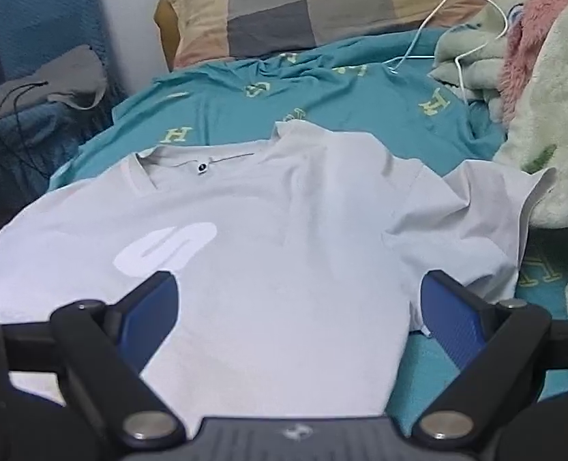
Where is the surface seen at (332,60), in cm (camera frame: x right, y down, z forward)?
(8.2, -28.9, 82.7)

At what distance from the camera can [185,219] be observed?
466 millimetres

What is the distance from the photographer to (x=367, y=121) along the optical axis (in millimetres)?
634

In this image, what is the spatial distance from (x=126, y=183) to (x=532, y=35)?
1.637ft

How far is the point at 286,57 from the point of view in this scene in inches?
35.42

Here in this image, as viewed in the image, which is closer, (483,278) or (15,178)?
(483,278)

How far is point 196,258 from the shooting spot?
410mm

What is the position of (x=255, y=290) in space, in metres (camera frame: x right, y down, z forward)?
(-0.021, 0.043, 0.364)

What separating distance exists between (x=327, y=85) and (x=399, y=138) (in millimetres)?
215

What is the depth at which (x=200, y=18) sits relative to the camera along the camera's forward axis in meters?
1.02

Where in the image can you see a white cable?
[506, 20]

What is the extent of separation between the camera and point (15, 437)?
0.05 metres

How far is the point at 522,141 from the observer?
0.41 meters

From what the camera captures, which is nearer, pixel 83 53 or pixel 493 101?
pixel 493 101

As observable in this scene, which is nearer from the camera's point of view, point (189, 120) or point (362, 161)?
point (362, 161)

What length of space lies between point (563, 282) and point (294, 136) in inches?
13.18

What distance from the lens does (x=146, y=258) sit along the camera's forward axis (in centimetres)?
43.8

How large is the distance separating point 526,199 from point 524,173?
0.04 metres
